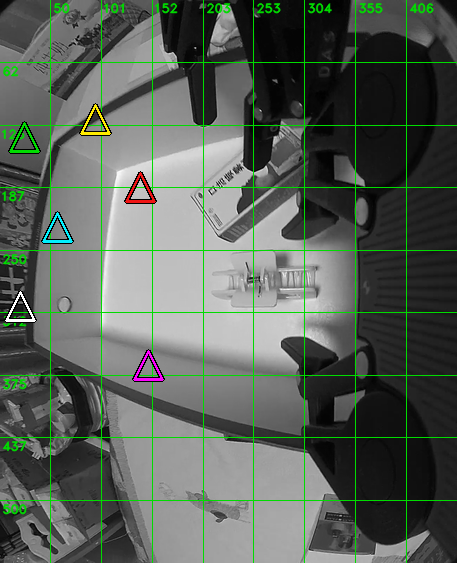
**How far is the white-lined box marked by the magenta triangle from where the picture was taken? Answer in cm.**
22.5 cm.

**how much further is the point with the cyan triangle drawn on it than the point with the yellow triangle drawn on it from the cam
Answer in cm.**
5.4 cm.

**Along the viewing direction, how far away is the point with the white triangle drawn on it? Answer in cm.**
31.9 cm.

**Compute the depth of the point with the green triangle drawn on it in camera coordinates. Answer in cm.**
75.0 cm.

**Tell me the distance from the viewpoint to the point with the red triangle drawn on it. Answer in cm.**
30.8 cm.

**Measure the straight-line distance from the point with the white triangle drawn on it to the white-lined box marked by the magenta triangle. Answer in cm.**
26.8 cm.

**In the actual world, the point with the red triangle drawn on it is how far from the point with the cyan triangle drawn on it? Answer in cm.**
11.7 cm.

